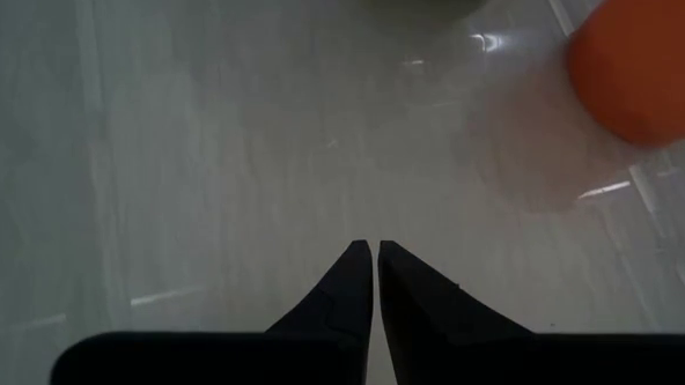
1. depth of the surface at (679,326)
22.6 centimeters
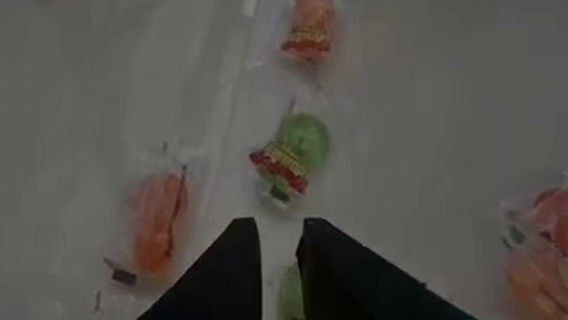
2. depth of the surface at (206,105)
27.3 centimeters
